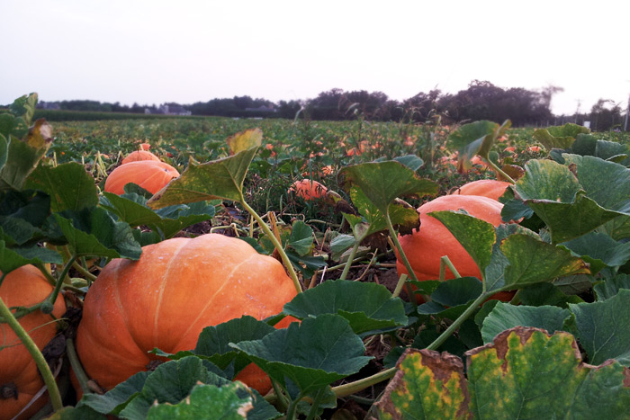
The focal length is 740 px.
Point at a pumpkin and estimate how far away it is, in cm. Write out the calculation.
Pixel: (175, 302)
Endpoints: (76, 338), (282, 266)
Span in pixels = sqrt((282 - 76)^2 + (338 - 266)^2) = 218 px
Actual span ≈ 40.1 cm
Distance from the camera = focal length * actual span / span in pixels = 740 * 40.1 / 218 = 136.1 cm
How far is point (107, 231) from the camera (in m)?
1.293
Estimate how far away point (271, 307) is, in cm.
141.6
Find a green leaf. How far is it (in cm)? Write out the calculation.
Pixel: (309, 352)
Endpoints: (233, 346), (364, 348)
Span in pixels = sqrt((364 - 233)^2 + (348 - 346)^2) = 131 px
Actual span ≈ 19.3 cm
Distance from the camera = focal length * actual span / span in pixels = 740 * 19.3 / 131 = 109.0 cm
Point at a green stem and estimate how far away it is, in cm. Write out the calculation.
Pixel: (401, 254)
Endpoints: (386, 211), (417, 306)
Span in pixels = sqrt((417 - 386)^2 + (306 - 211)^2) = 100 px
Actual span ≈ 19.6 cm
Distance from the camera = focal length * actual span / span in pixels = 740 * 19.6 / 100 = 145.0 cm
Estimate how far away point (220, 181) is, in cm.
135.0
